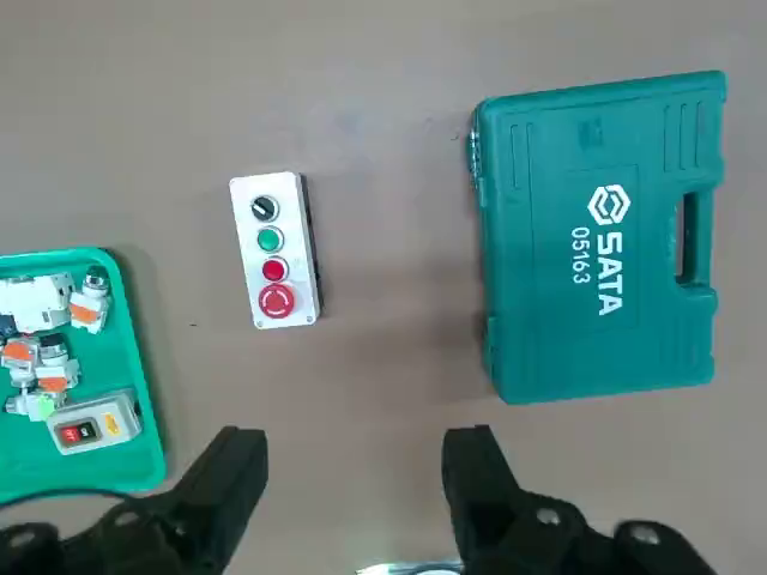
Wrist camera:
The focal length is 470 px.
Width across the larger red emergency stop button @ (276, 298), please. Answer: ~3.7 centimetres.
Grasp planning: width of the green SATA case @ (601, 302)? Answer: ~26.0 centimetres.
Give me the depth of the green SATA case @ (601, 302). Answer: ~51.4 centimetres.
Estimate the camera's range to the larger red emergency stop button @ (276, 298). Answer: ~49.8 centimetres.
